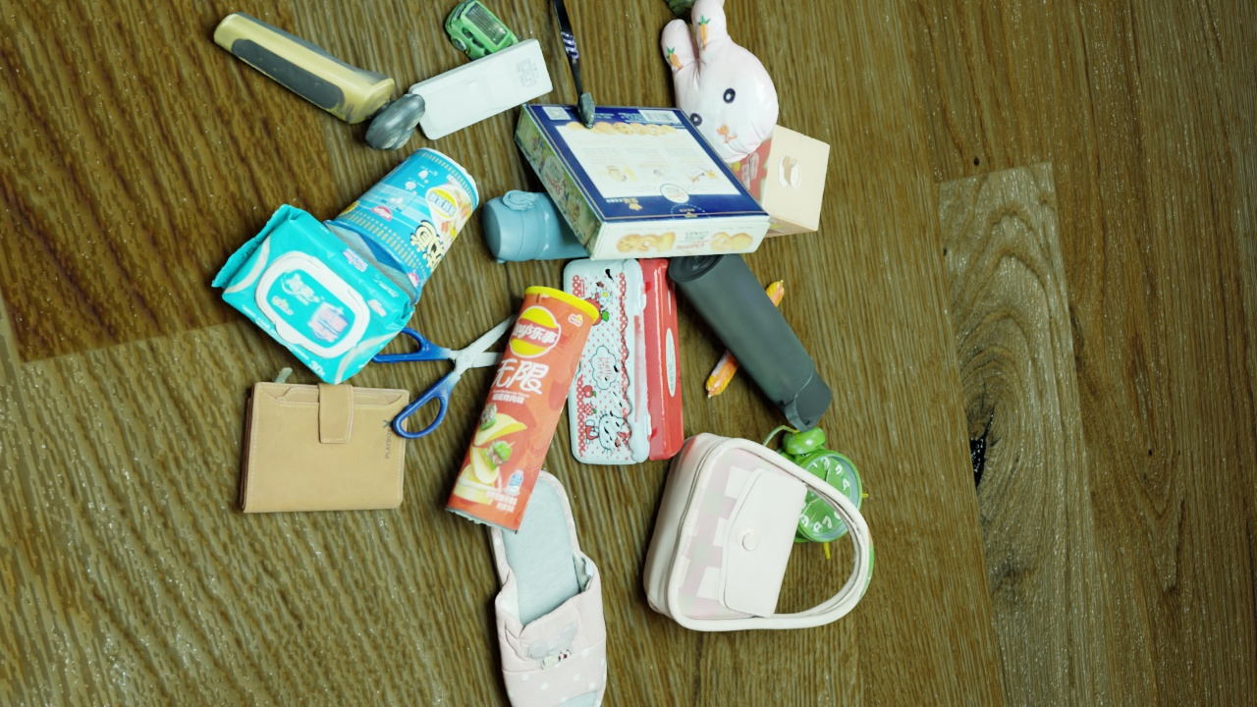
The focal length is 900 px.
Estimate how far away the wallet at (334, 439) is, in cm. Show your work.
Edges: (243, 446), (406, 446)
Actual size across the view ≈ 13.7 cm
Size in the image = 406 - 243 = 163 px
Distance = focal length × actual size / size in the image = 900 × 13.7 / 163 = 75.6 cm
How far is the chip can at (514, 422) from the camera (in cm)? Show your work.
Edges: (568, 293), (482, 524)
Actual size across the view ≈ 22.2 cm
Size in the image = √((568 - 482)² + (524 - 293)²) = 246 px
Distance = focal length × actual size / size in the image = 900 × 22.2 / 246 = 81.2 cm
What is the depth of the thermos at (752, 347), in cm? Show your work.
Edges: (681, 256), (815, 426)
Actual size across the view ≈ 22.1 cm
Size in the image = √((815 - 681)² + (426 - 256)²) = 216 px
Distance = focal length × actual size / size in the image = 900 × 22.1 / 216 = 92.1 cm
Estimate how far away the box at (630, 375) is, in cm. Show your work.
Edges: (620, 259), (627, 464)
Actual size across the view ≈ 20.4 cm
Size in the image = √((627 - 620)² + (464 - 259)²) = 205 px
Distance = focal length × actual size / size in the image = 900 × 20.4 / 205 = 89.6 cm
